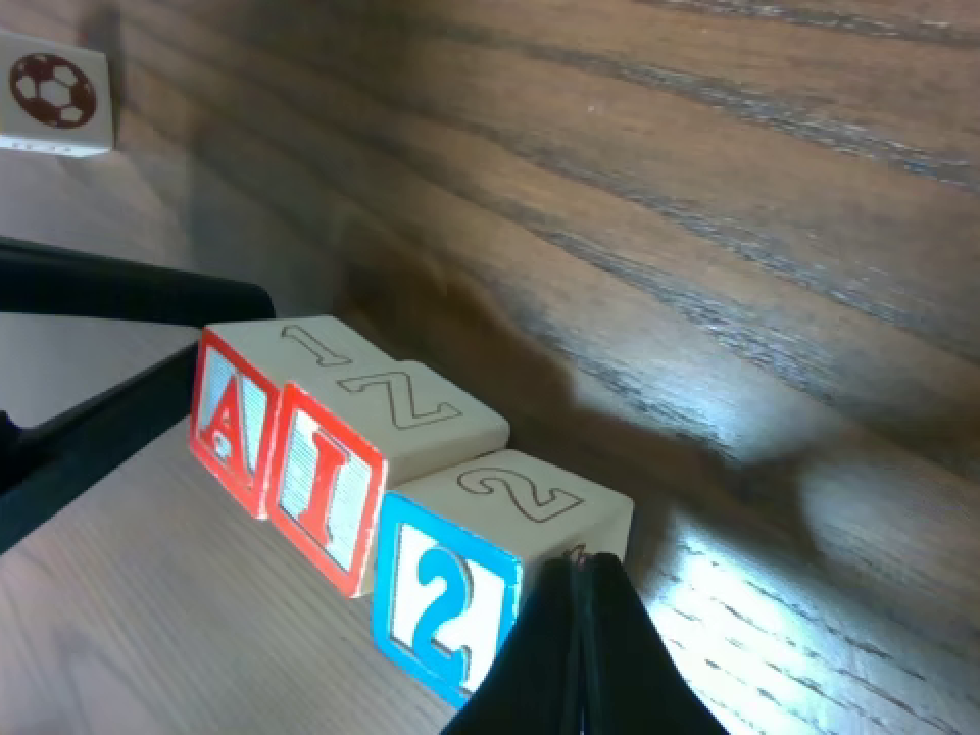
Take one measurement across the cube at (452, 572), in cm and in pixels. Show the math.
Physical size ≈ 4.0 cm
Edge pixels: (377, 642), (563, 470)
Size in pixels = √((563 − 377)² + (642 − 470)²) = 253 px
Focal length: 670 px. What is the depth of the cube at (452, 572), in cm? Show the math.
Distance from the camera = focal length × physical size ÷ size in pixels = 670 × 4.0 ÷ 253 = 10.6 cm
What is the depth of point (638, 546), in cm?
11.3
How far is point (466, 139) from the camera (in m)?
0.125
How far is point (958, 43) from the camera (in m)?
0.079
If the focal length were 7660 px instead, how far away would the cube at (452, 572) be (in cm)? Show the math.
Distance from the camera = focal length × physical size ÷ size in pixels = 7660 × 4.0 ÷ 253 = 121.1 cm
